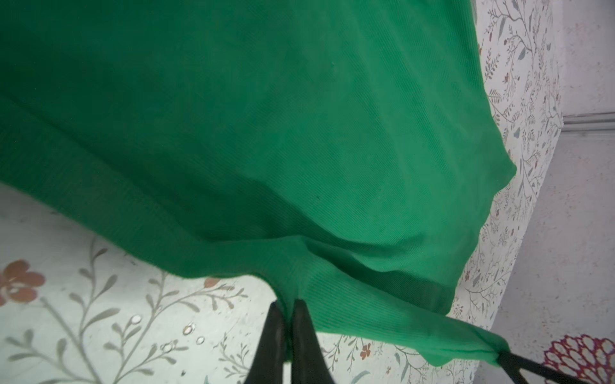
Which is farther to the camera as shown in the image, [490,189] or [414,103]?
[490,189]

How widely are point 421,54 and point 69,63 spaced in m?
0.236

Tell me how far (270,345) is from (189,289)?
0.081 meters

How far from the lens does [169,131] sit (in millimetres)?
104

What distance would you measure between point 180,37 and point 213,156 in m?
0.053

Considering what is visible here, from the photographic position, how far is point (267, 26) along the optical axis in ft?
0.387

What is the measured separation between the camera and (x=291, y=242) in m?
0.143

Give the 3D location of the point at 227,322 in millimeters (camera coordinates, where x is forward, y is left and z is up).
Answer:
(143, 41, -82)

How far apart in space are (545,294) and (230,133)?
2.534ft

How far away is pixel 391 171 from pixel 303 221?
95mm

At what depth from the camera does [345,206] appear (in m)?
0.166

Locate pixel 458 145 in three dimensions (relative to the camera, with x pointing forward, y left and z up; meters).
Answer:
(0.247, -0.193, 0.049)

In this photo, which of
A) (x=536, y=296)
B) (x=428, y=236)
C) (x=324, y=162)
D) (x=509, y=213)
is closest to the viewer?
(x=324, y=162)

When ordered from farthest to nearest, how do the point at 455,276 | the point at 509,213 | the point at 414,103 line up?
the point at 509,213
the point at 455,276
the point at 414,103

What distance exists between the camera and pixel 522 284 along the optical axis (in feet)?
1.731

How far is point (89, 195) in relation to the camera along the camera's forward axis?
0.304ft

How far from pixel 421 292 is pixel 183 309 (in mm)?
264

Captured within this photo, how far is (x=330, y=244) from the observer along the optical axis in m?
0.167

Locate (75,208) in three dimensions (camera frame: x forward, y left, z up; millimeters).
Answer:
(91, 91, -7)

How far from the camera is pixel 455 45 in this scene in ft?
0.683

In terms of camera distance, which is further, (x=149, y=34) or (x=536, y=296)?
(x=536, y=296)

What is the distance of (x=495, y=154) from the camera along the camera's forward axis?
313mm
